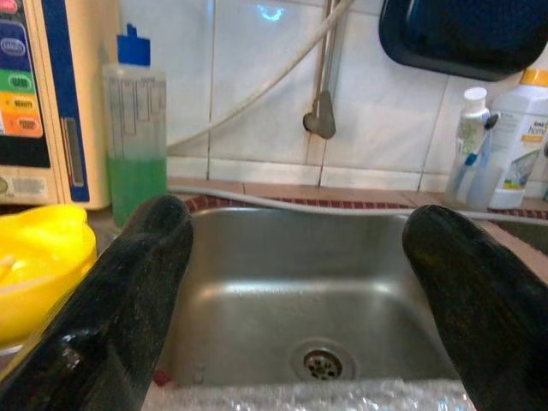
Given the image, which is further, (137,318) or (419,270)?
(419,270)

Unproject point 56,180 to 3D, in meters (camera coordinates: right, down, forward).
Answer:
(-0.229, -0.025, 0.356)

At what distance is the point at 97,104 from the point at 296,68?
299mm

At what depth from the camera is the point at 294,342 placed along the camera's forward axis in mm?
479

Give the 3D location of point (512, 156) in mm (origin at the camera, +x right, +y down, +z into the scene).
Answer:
(380, -77, 551)

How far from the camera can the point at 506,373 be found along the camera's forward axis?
0.064 meters

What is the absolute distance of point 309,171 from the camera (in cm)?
59.1

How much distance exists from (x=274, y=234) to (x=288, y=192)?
0.077 m

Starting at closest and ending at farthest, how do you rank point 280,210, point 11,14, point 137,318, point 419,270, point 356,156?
point 137,318 < point 419,270 < point 11,14 < point 280,210 < point 356,156

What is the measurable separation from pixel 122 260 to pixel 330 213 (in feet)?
1.534

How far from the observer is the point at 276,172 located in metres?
0.581

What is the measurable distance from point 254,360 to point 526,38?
607 mm

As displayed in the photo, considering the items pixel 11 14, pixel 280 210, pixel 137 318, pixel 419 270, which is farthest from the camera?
pixel 280 210

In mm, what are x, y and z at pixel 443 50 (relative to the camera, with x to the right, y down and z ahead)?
(249, -230, 510)

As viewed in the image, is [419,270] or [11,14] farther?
[11,14]

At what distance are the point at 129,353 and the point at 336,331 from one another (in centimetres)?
48.4

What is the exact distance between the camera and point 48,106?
327mm

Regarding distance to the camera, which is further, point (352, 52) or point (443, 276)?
point (352, 52)

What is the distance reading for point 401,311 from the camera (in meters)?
0.548

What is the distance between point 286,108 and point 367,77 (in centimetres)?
13.9

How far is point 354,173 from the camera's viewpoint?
1.987 ft

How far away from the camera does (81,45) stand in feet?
1.028

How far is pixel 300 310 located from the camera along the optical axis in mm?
533
